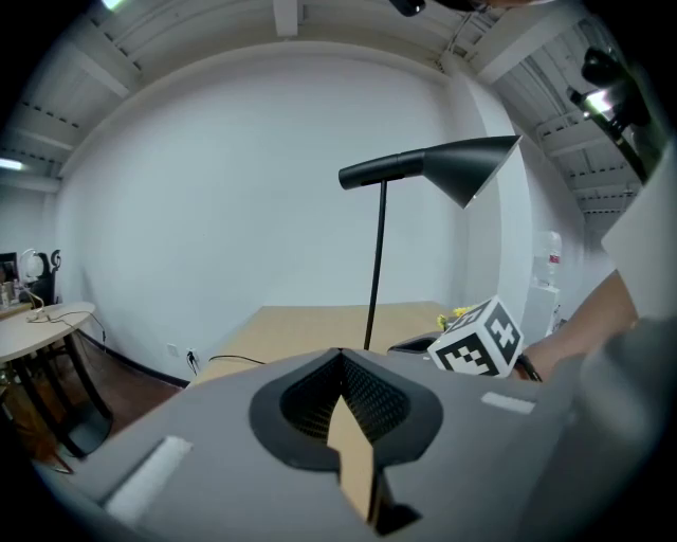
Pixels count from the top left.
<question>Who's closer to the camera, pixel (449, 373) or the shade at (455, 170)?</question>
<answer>pixel (449, 373)</answer>
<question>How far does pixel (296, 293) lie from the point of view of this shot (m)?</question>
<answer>0.796 metres</answer>
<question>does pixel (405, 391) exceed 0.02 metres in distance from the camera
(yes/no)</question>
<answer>yes</answer>
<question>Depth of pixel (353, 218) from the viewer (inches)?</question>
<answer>31.0 inches</answer>
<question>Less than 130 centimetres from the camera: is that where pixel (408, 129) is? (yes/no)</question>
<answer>yes</answer>
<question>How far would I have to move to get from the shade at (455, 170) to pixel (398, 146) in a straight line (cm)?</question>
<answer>87.8 centimetres</answer>
